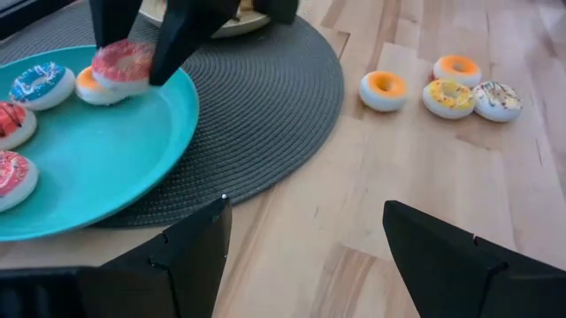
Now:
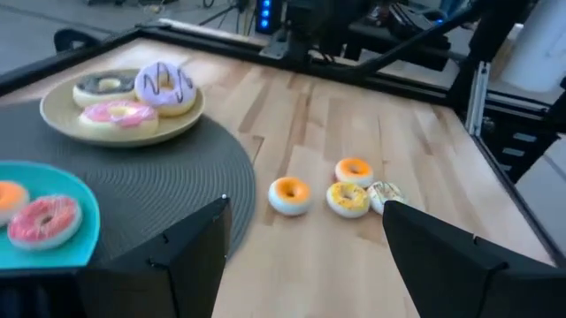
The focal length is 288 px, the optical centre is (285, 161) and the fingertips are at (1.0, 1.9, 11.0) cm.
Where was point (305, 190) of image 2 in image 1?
[401, 85]
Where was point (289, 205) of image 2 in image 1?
[382, 100]
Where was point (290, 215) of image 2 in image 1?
[382, 110]
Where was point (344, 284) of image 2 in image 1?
[440, 183]
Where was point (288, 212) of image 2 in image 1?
[380, 107]
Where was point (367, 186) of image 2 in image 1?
[473, 86]
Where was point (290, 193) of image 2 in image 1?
[384, 87]
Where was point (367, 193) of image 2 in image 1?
[472, 92]
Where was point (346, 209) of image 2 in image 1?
[446, 109]
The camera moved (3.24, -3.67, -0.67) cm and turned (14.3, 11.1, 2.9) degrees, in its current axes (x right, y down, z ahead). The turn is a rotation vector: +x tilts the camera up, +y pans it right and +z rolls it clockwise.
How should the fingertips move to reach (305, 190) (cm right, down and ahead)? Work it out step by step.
Same point in image 1: (401, 85)
Lens distortion: small
Corrected for the turn = (401, 85) rotated by (-14.3, -11.1, -2.9) degrees = (335, 157)
Disparity in y = 157 - 190 = -33 px
Pixels from centre = 157 - 161 = -4 px
Depth = (focal length * move down - pixels from centre * move ahead) / disparity = (288 * (-3.67) - (-4) * (-0.67)) / (-33) = (-1056.96 - 2.68) / (-33) = -1059.64 / (-33) = 32.1 cm
Right of the camera = (x - centre x) * depth / focal length = (305 - 285) * 32.1 / 288 = 2.2 cm
Down from the camera = (y - centre y) * depth / focal length = (190 - 161) * 32.1 / 288 = 3.2 cm
Offset = (right, down, depth) - fingertips = (2.2, 3.2, 32.1) - (1.0, 1.9, 11.0) = (1.2, 1.3, 21.1) cm
Between the fingers? no
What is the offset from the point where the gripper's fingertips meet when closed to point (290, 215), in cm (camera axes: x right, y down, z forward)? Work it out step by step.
Same point in image 1: (382, 110)
Lens distortion: small
Corrected for the turn = (382, 110) rotated by (-14.3, -11.1, -2.9) degrees = (321, 180)
Disparity in y = 180 - 215 = -35 px
Pixels from centre = 180 - 161 = 19 px
Depth = (focal length * move down - pixels from centre * move ahead) / disparity = (288 * (-3.67) - 19 * (-0.67)) / (-35) = (-1056.96 - (-12.73)) / (-35) = -1044.23 / (-35) = 29.8 cm
Right of the camera = (x - centre x) * depth / focal length = (290 - 285) * 29.8 / 288 = 0.5 cm
Down from the camera = (y - centre y) * depth / focal length = (215 - 161) * 29.8 / 288 = 5.6 cm
Offset = (right, down, depth) - fingertips = (0.5, 5.6, 29.8) - (1.0, 1.9, 11.0) = (-0.5, 3.7, 18.8) cm
Between the fingers? no
